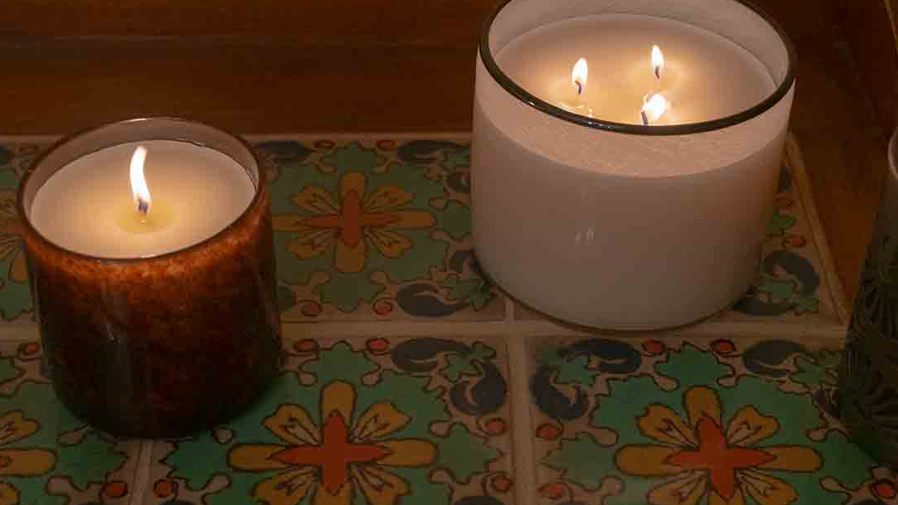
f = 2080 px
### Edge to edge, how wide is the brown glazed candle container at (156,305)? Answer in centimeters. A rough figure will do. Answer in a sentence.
The estimated width of the brown glazed candle container at (156,305) is 9 centimeters.

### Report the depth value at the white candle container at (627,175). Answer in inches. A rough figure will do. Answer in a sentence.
The estimated depth of the white candle container at (627,175) from the camera is 33 inches.

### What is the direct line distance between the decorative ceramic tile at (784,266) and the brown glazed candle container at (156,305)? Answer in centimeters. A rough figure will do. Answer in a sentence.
The decorative ceramic tile at (784,266) and the brown glazed candle container at (156,305) sit about 30 centimeters from each other.

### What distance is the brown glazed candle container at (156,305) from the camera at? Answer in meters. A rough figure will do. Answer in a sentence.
Relative to the camera, the brown glazed candle container at (156,305) sits at a depth of 0.81 meters.

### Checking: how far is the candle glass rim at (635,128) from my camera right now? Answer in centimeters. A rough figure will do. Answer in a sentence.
The candle glass rim at (635,128) sits 82 centimeters from the camera.

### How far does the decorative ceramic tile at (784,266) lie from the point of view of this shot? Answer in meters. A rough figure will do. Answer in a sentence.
From the lens, the decorative ceramic tile at (784,266) is about 0.93 meters away.

